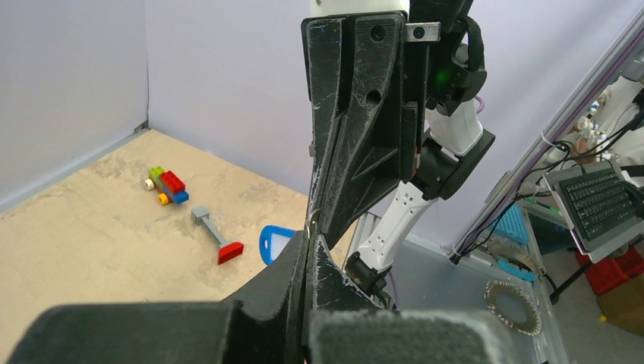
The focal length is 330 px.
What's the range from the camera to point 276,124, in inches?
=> about 36.1 in
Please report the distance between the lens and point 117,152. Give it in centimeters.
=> about 89.6 cm
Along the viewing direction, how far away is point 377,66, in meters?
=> about 0.168 m
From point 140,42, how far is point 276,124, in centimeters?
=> about 42.3 cm
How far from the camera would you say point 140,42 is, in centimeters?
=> about 86.9 cm
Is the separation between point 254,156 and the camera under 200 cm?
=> yes
